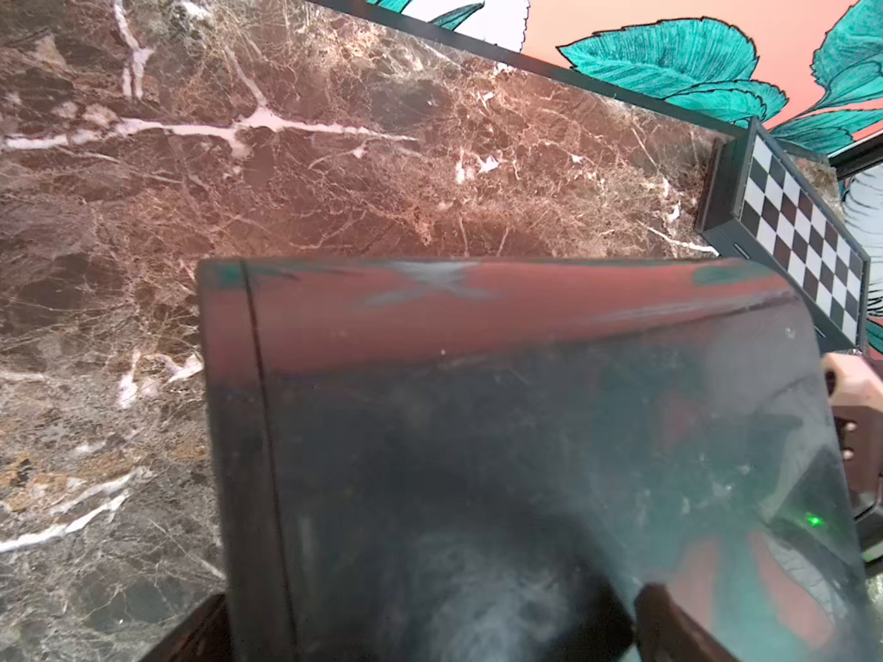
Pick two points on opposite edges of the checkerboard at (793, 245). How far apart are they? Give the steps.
True span ≈ 25.4 cm
Edge pixels: (715, 162), (863, 321)
Span in pixels = √((863 − 715)² + (321 − 162)²) = 217 px
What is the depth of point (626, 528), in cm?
10.1
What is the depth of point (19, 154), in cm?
21.0
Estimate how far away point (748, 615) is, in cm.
11.5
